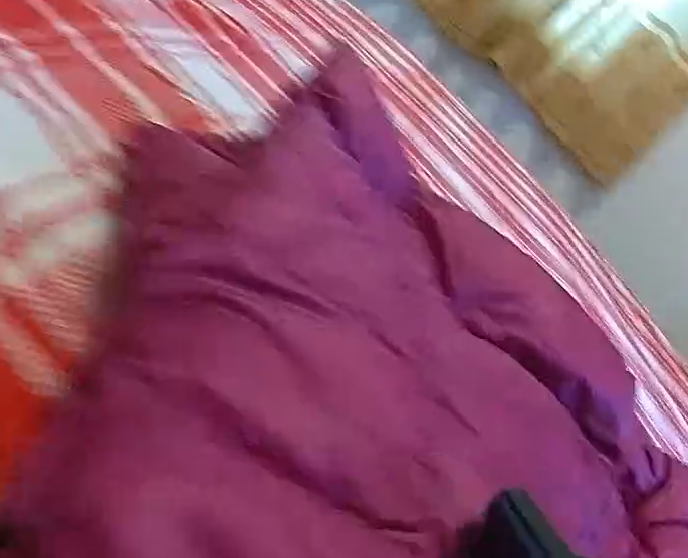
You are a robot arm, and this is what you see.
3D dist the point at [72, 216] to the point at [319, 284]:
8.0 cm.
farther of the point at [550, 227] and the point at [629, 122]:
The point at [629, 122].
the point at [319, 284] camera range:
14.5 cm.
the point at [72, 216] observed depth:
17.0 cm.
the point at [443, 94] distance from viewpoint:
121.7 cm.
